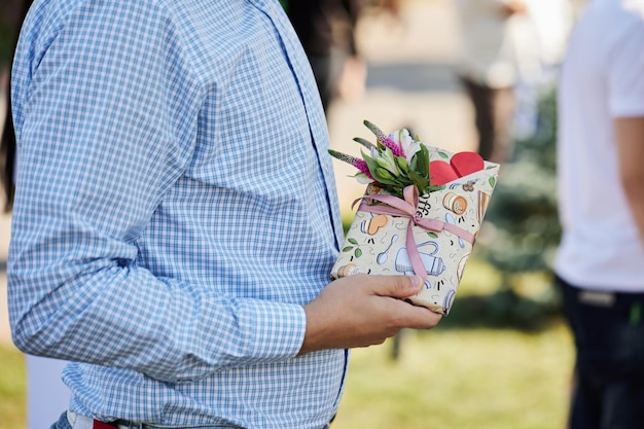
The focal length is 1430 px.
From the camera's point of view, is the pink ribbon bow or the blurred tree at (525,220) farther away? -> The blurred tree.
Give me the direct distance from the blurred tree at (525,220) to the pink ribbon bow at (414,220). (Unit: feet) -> 9.9 ft.
